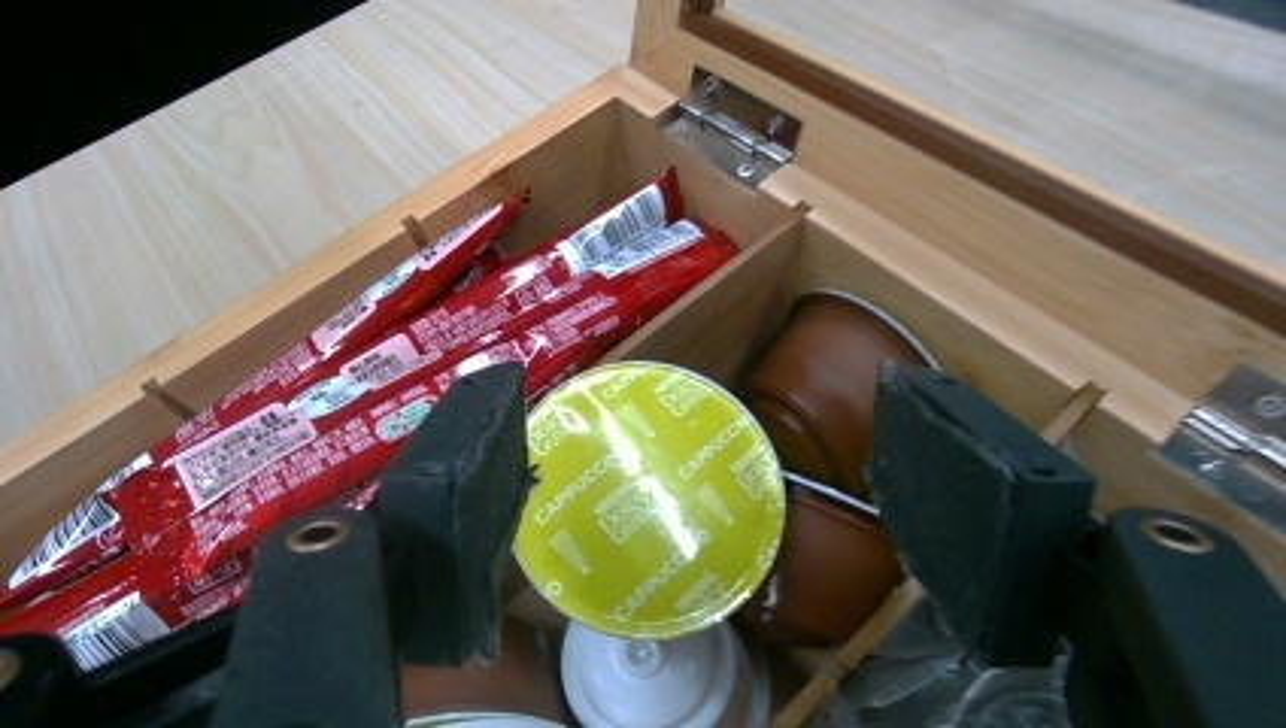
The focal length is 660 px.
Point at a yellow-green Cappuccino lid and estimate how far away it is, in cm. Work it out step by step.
Pixel: (653, 514)
Endpoints: (639, 634), (667, 365)
Apparent size = sqrt((667 - 639)^2 + (634 - 365)^2) = 270 px
Real size ≈ 5.2 cm
Distance = focal length * real size / apparent size = 660 * 5.2 / 270 = 12.7 cm
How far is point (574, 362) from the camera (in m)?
0.149
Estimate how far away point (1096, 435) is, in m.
0.120
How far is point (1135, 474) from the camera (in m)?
0.118
